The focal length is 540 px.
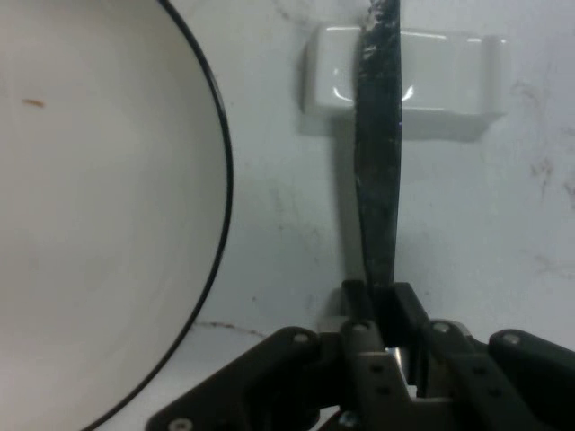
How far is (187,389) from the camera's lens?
0.197m

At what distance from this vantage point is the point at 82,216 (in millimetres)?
195

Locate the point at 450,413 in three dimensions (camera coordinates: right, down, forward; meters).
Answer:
(0.030, 0.037, 0.102)

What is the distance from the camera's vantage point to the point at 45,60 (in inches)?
7.71

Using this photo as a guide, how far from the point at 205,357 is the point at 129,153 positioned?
0.079m

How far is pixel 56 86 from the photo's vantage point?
196mm

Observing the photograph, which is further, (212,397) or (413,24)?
(413,24)

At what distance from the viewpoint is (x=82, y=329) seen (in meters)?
0.192

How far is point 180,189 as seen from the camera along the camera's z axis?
0.641 ft

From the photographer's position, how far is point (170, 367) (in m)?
0.197

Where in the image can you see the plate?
(99, 206)

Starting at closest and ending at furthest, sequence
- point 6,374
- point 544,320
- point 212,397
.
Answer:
point 212,397, point 6,374, point 544,320

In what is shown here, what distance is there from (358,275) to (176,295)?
0.221 ft

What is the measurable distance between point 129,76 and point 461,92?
11.9 cm

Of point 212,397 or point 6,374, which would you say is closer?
point 212,397

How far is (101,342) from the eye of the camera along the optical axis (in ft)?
0.629

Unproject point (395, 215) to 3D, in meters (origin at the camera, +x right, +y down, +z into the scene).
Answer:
(0.037, 0.000, 0.188)

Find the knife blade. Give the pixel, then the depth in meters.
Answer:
(376, 162), 0.190 meters

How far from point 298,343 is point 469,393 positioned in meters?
0.043
